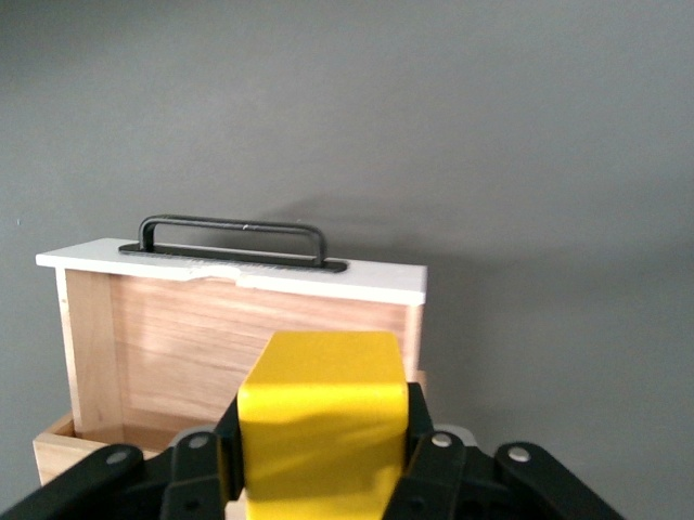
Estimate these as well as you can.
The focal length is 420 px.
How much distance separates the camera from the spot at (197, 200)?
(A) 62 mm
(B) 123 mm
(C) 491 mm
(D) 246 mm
C
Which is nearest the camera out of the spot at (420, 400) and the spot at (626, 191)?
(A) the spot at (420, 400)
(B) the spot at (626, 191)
A
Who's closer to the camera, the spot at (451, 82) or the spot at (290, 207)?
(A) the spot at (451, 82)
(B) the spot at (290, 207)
A
